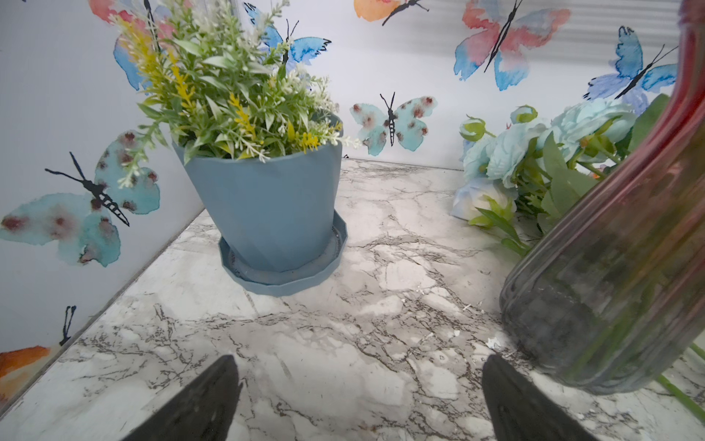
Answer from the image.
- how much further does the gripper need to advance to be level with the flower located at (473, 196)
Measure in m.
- 0.222 m forward.
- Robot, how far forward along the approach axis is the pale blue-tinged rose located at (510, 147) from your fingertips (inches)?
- 7.9 in ahead.
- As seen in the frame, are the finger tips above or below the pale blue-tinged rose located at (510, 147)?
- In the frame, the finger tips are below the pale blue-tinged rose located at (510, 147).
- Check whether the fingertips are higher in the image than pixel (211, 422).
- Yes.
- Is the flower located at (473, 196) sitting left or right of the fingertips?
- Right, judging by the image.
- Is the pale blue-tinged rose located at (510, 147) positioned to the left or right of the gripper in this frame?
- right
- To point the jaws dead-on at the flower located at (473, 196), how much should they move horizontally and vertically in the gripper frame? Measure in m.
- Move 0.145 m right and 0.020 m down.
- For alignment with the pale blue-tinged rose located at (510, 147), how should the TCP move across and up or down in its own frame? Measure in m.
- Shift 0.162 m right and 0.039 m up.
